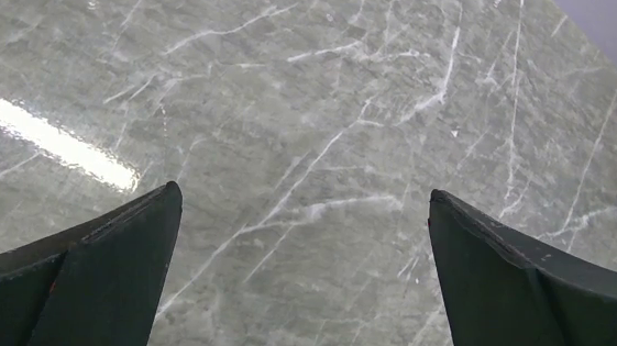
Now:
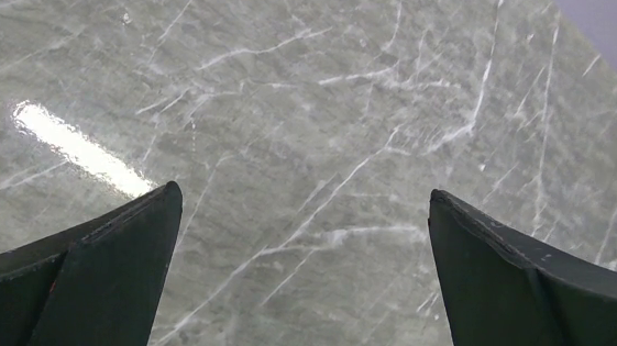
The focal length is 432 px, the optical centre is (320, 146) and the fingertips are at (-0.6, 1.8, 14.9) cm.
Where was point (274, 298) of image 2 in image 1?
[257, 274]
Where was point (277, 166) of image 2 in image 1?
[251, 146]
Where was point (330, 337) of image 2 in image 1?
[314, 307]
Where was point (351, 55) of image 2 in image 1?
[318, 30]
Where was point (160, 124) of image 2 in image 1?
[129, 112]
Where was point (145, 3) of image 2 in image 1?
out of view
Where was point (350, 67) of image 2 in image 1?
[318, 43]
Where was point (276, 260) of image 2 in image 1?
[256, 238]
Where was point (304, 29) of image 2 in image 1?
[269, 6]
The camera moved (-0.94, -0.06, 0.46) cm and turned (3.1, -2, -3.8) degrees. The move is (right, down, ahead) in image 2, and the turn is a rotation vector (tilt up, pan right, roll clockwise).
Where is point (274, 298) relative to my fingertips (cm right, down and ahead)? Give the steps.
Same point in image 1: (257, 274)
Lens distortion: small
Corrected for the turn = (257, 274) rotated by (-3.1, 2, 3.8) degrees = (262, 295)
Shift in x = 262 - 274 = -12 px
Pixels from centre = 262 - 320 = -58 px
Depth = (focal length * move right - pixels from centre * move ahead) / shift = (432 * (-0.94) - (-58) * 0.46) / (-12) = (-406.08 - (-26.68)) / (-12) = -379.4 / (-12) = 31.6 cm
Right of the camera = (x - centre x) * depth / focal length = (274 - 320) * 31.6 / 432 = -3.4 cm
Down from the camera = (y - centre y) * depth / focal length = (298 - 146) * 31.6 / 432 = 11.1 cm
Offset = (right, down, depth) - fingertips = (-3.4, 11.1, 31.6) - (-0.6, 1.8, 14.9) = (-2.8, 9.3, 16.7) cm
Between the fingers? no
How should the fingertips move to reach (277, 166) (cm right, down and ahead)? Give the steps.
Same point in image 1: (251, 146)
Lens distortion: small
Corrected for the turn = (251, 146) rotated by (-3.1, 2, 3.8) degrees = (266, 165)
Shift in x = 266 - 277 = -11 px
Pixels from centre = 266 - 320 = -54 px
Depth = (focal length * move right - pixels from centre * move ahead) / shift = (432 * (-0.94) - (-54) * 0.46) / (-11) = (-406.08 - (-24.84)) / (-11) = -381.24 / (-11) = 34.7 cm
Right of the camera = (x - centre x) * depth / focal length = (277 - 320) * 34.7 / 432 = -3.5 cm
Down from the camera = (y - centre y) * depth / focal length = (166 - 146) * 34.7 / 432 = 1.6 cm
Offset = (right, down, depth) - fingertips = (-3.5, 1.6, 34.7) - (-0.6, 1.8, 14.9) = (-2.9, -0.2, 19.8) cm
Between the fingers? no
